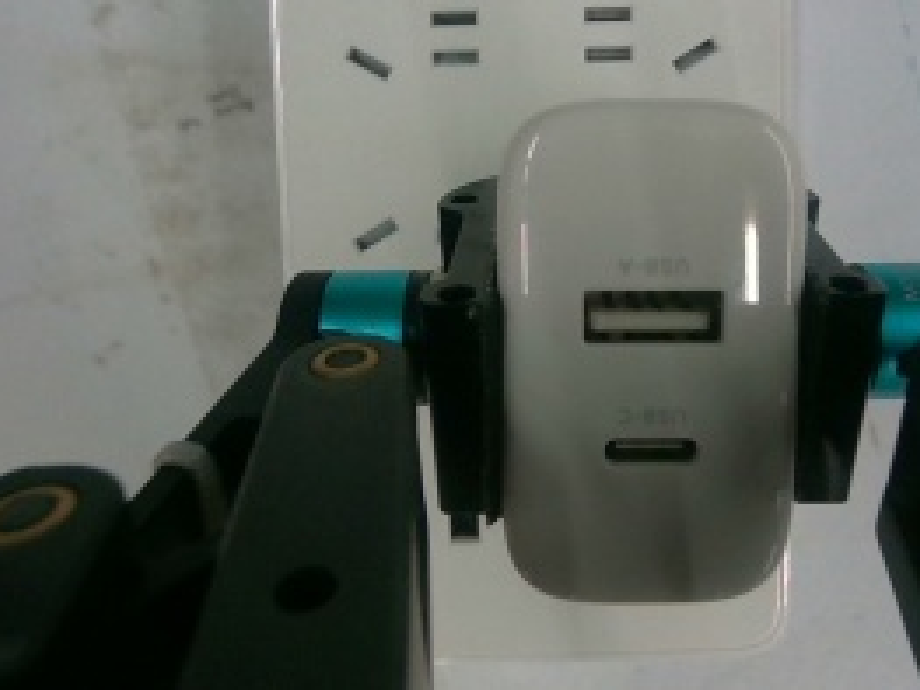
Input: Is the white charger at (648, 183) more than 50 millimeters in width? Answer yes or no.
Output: no
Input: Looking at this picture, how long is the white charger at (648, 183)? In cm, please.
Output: Judging from the image, the white charger at (648, 183) is about 5.9 centimeters long.
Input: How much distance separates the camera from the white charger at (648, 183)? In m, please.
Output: Looking through the camera, the white charger at (648, 183) is about 0.085 meters away.
